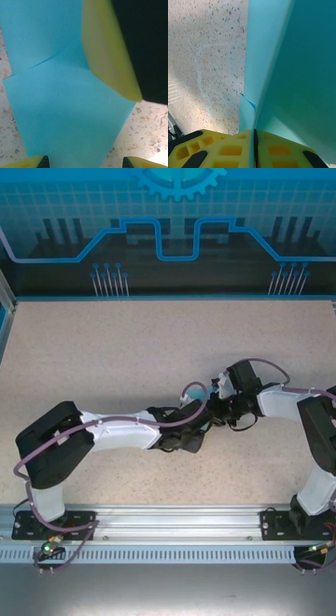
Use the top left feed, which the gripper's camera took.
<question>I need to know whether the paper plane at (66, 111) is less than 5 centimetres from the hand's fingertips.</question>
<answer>Yes.</answer>
